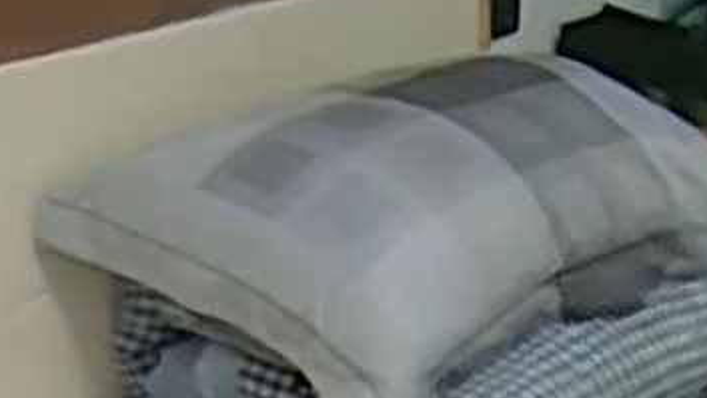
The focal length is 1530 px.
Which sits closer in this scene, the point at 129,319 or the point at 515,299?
the point at 515,299

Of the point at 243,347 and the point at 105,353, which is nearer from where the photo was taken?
the point at 243,347

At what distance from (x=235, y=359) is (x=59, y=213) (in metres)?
0.225

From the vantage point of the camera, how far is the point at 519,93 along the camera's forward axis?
164.3 cm

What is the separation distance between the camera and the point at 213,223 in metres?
1.476

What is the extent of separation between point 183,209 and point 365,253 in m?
0.239

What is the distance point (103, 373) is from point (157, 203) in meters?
0.245

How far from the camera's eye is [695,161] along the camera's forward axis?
1.751 m

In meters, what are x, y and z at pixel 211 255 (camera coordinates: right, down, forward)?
(-0.131, 0.052, 1.426)

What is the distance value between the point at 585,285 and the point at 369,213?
0.234m

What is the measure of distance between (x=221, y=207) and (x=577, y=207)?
348 mm

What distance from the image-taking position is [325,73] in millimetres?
1750

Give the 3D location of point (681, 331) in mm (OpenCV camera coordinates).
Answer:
(352, 142, 1625)

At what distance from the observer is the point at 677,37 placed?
2.527 meters

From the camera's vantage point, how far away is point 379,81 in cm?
181.6

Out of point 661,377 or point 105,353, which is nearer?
point 661,377

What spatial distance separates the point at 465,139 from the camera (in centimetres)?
141.6

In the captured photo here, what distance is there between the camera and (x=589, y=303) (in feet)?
4.836

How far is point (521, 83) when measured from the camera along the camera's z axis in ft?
5.536

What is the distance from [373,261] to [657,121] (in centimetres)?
54.1

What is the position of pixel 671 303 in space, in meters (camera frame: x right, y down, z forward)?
(0.339, 0.111, 1.616)
